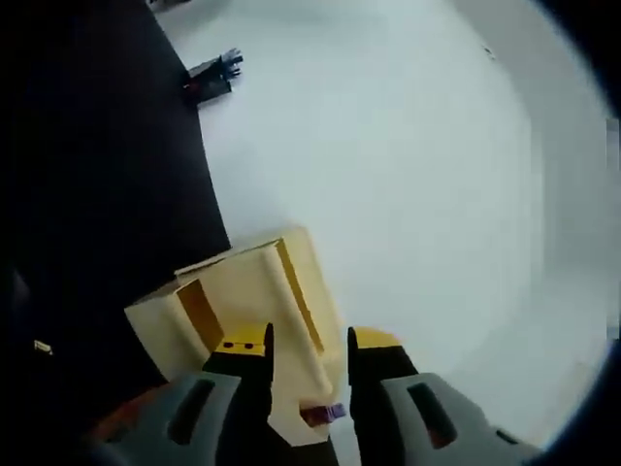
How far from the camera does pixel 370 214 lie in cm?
44.2

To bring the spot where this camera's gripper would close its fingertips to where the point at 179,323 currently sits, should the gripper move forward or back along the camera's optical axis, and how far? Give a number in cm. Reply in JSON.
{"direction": "back", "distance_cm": 3.5}

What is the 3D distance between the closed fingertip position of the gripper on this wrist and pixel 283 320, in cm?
1.9

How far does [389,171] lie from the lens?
0.45 metres

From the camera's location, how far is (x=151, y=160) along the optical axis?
0.17 m

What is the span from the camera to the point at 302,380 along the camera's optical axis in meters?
0.13

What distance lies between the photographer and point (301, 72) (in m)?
0.41

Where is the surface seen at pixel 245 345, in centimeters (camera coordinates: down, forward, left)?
(5.9, 9.2, 3.7)

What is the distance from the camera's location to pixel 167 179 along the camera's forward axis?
8.03 inches

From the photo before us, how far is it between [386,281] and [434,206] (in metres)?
0.23

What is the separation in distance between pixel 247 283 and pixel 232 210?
1.045 feet

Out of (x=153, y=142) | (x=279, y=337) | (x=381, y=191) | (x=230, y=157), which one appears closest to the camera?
(x=279, y=337)

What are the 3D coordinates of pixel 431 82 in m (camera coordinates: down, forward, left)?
(-0.499, 0.460, -0.385)

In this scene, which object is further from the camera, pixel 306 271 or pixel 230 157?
pixel 230 157

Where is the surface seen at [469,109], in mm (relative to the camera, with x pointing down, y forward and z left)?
(-451, 487, -562)

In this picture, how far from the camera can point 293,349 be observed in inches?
5.01

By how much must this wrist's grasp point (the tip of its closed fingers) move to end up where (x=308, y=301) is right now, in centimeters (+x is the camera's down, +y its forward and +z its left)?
(1.5, 6.6, 0.4)

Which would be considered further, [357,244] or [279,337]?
[357,244]

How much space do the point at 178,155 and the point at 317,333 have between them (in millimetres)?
309

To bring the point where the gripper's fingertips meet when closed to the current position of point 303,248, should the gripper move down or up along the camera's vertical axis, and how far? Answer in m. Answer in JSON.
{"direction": "up", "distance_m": 0.037}

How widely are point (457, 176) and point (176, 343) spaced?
674mm

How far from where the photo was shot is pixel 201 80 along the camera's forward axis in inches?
11.35

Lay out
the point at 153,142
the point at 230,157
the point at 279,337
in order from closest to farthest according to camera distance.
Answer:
the point at 279,337
the point at 153,142
the point at 230,157

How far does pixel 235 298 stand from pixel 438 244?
0.51m

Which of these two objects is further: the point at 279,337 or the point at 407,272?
the point at 407,272

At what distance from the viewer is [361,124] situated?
0.43m

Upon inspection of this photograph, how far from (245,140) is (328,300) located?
37.6 centimetres
